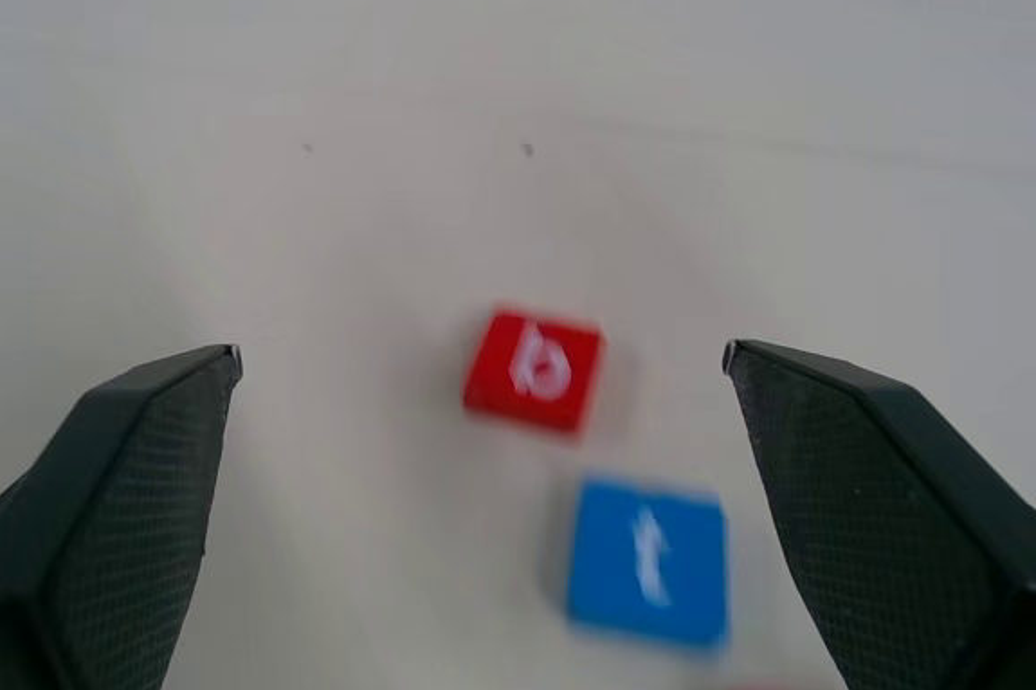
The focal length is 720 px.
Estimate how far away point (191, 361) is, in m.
0.09
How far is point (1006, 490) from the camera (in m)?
0.06
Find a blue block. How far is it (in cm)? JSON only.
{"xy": [649, 552], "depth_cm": 15.5}
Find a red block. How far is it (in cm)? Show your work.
Position in the image: (534, 370)
Edges: (476, 355), (594, 383)
Size in pixels = √((594 − 476)² + (383 − 355)²) = 121 px
Actual size ≈ 3.2 cm
Depth = focal length × actual size / size in pixels = 720 × 3.2 / 121 = 19.0 cm
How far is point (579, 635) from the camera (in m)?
0.15
